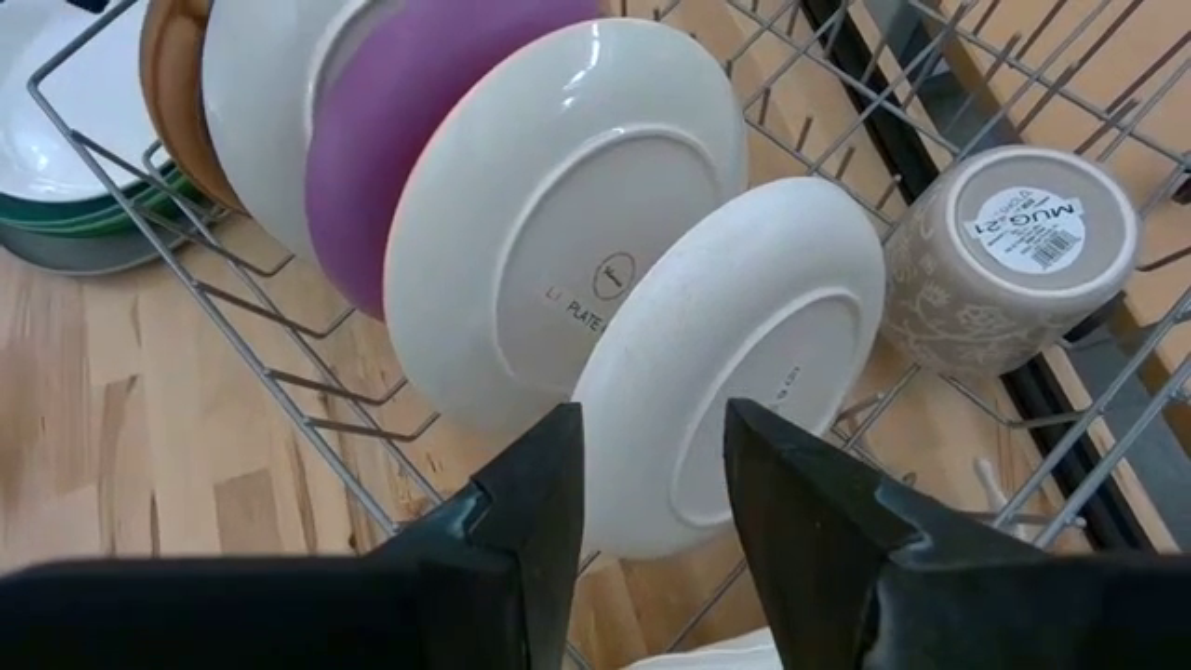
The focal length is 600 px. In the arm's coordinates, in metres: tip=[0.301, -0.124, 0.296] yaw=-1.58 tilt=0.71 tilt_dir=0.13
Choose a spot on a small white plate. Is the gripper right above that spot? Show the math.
Small white plate: pixel (585, 155)
Where the gripper would land: (663, 494)
Gap right in the picture ~ -0.025 m
Gap up in the picture ~ 0.125 m
Picture right, in the arm's axes = (cos(yaw), sin(yaw)) = (cos(-1.58), sin(-1.58)) = (-0.009, -1.000)
Picture up, in the arm's axes = (-sin(yaw), cos(yaw)) = (1.000, -0.009)
Move = gap right * picture right + gap up * picture up = -0.025 * (-0.009, -1.000) + 0.125 * (1.000, -0.009) = (0.125, 0.024) m
Target = tip + move = (0.301, -0.124) + (0.125, 0.024) = (0.426, -0.100) m
Distance to move = sqrt(0.125**2 + 0.024**2) = 0.127 m
Lined up (within 0.02 m)? 0.127 >= 0.02, so no
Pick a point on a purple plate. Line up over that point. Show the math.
Purple plate: pixel (428, 53)
Where the gripper would land: (663, 494)
Gap right in the picture ~ -0.087 m
Gap up in the picture ~ 0.167 m
Picture right, in the arm's axes = (cos(yaw), sin(yaw)) = (cos(-1.58), sin(-1.58)) = (-0.009, -1.000)
Picture up, in the arm's axes = (-sin(yaw), cos(yaw)) = (1.000, -0.009)
Move = gap right * picture right + gap up * picture up = -0.087 * (-0.009, -1.000) + 0.167 * (1.000, -0.009) = (0.168, 0.085) m
Target = tip + move = (0.301, -0.124) + (0.168, 0.085) = (0.469, -0.039) m
Distance to move = sqrt(0.168**2 + 0.085**2) = 0.188 m
Lined up already (within 0.02 m)? 0.188 >= 0.02, so no
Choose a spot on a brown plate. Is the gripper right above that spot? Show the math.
Brown plate: pixel (172, 34)
Where the gripper would land: (663, 494)
Gap right in the picture ~ -0.212 m
Gap up in the picture ~ 0.198 m
Picture right, in the arm's axes = (cos(yaw), sin(yaw)) = (cos(-1.58), sin(-1.58)) = (-0.009, -1.000)
Picture up, in the arm's axes = (-sin(yaw), cos(yaw)) = (1.000, -0.009)
Move = gap right * picture right + gap up * picture up = -0.212 * (-0.009, -1.000) + 0.198 * (1.000, -0.009) = (0.200, 0.210) m
Target = tip + move = (0.301, -0.124) + (0.200, 0.210) = (0.501, 0.086) m
Distance to move = sqrt(0.200**2 + 0.210**2) = 0.290 m
Lined up (within 0.02 m)? 0.290 >= 0.02, so no
